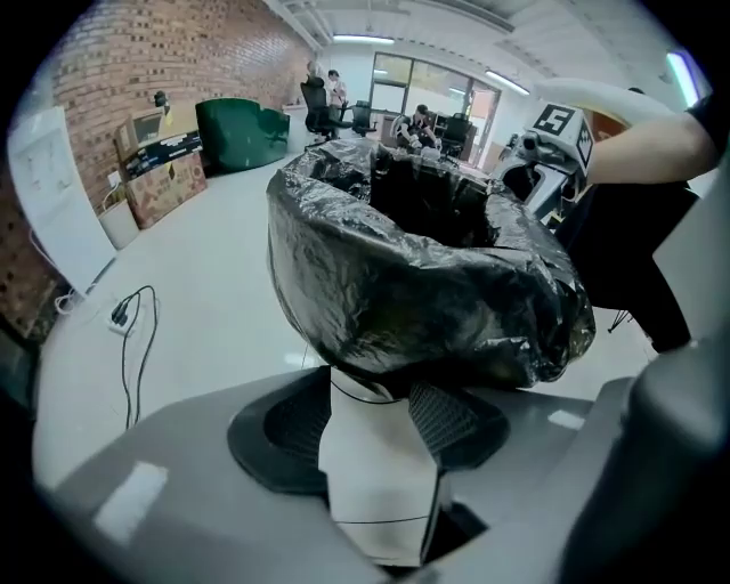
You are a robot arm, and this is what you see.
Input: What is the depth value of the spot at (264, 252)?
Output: 496 millimeters
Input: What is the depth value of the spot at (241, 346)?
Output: 299 millimeters
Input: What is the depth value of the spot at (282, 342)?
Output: 321 millimeters
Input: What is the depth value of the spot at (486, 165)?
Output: 3903 millimeters
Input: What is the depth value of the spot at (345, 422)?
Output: 242 millimeters
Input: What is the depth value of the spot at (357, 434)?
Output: 232 millimeters
